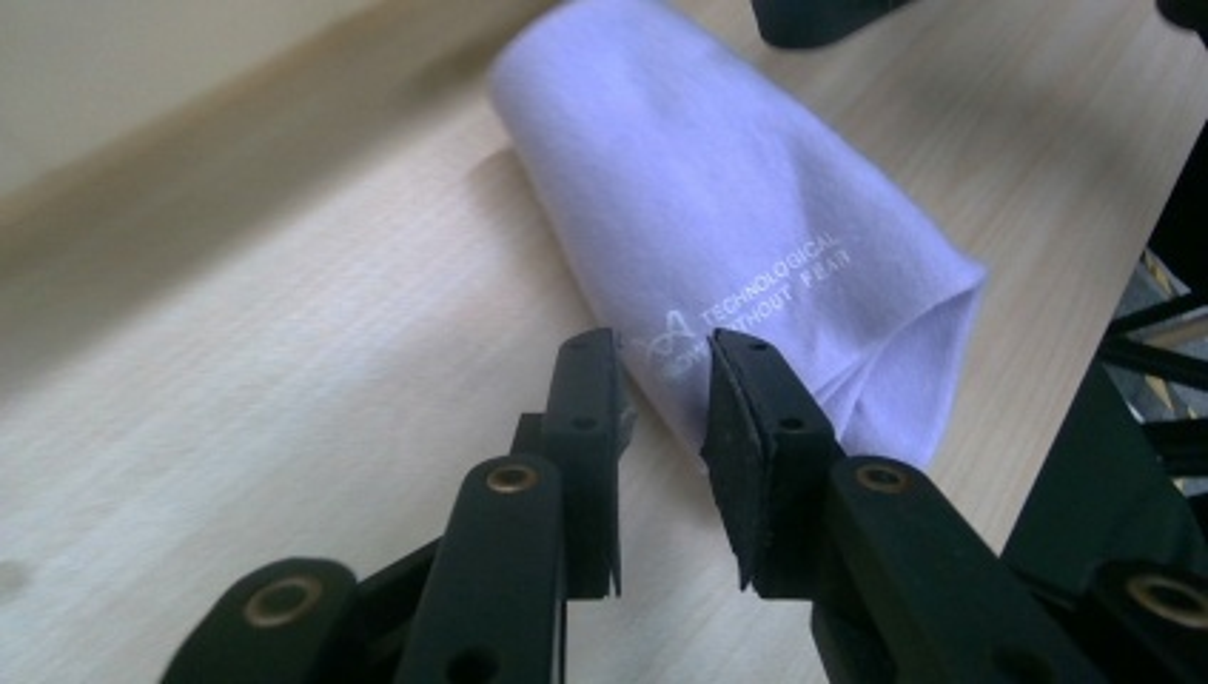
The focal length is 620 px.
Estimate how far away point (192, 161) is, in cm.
11.6
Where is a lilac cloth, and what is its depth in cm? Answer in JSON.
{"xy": [736, 226], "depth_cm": 10.0}
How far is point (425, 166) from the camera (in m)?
0.131
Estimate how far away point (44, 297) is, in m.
0.103
